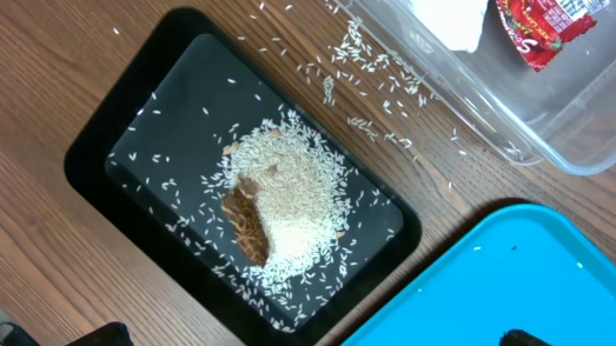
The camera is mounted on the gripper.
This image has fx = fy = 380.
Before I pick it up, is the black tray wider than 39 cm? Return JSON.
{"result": false}
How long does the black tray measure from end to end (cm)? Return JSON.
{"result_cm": 27.2}
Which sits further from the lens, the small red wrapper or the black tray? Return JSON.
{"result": "black tray"}
